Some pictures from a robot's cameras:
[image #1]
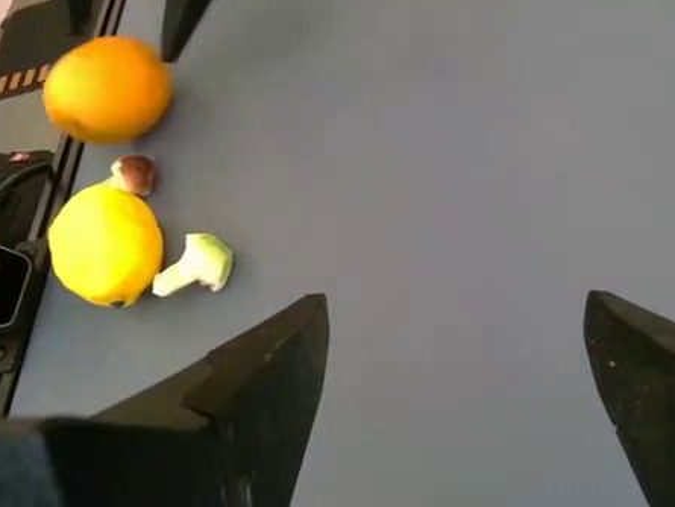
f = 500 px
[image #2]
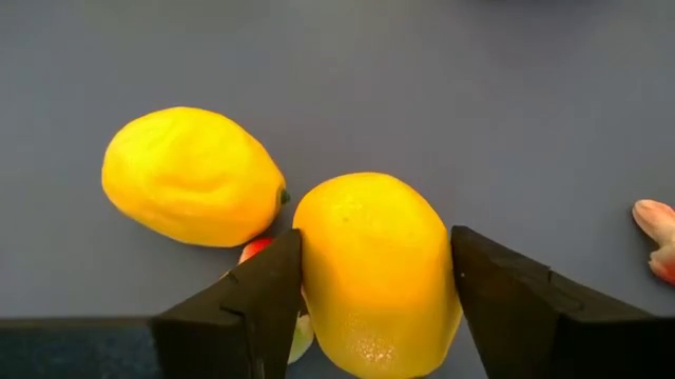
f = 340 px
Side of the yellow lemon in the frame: left.
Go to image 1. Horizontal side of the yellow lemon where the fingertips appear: right
